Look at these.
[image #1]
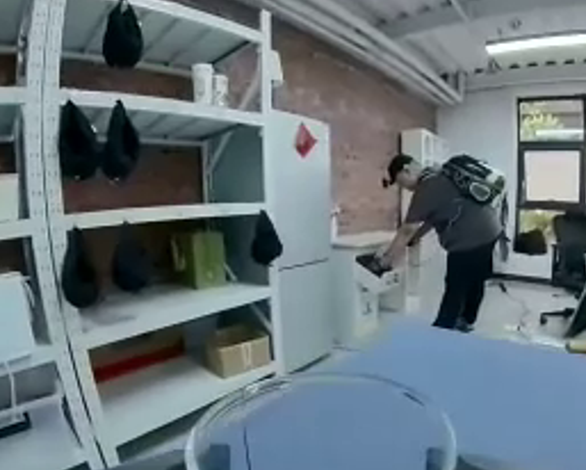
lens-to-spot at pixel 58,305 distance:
1.05 metres
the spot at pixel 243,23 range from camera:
2.35 metres
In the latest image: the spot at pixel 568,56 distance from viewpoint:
3.31 metres
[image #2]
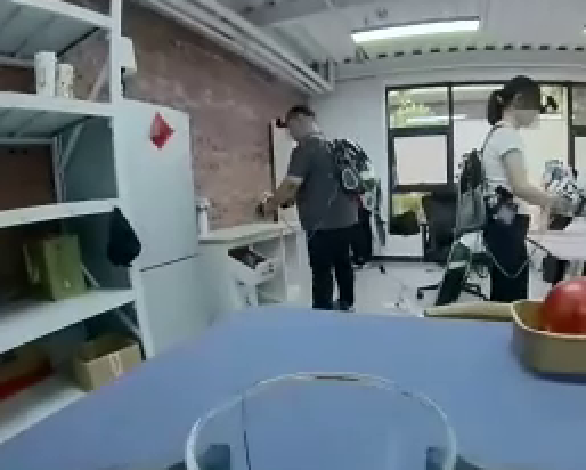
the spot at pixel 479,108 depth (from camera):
4.30 metres
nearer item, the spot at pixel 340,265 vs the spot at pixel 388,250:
the spot at pixel 340,265
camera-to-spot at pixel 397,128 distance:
4.84 metres
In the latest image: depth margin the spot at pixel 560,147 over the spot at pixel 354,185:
1.41 metres
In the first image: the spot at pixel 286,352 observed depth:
1.91 metres
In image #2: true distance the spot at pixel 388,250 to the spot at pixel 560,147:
2.79 metres
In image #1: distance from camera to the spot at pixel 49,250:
1.04 metres
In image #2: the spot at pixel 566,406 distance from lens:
0.24 metres
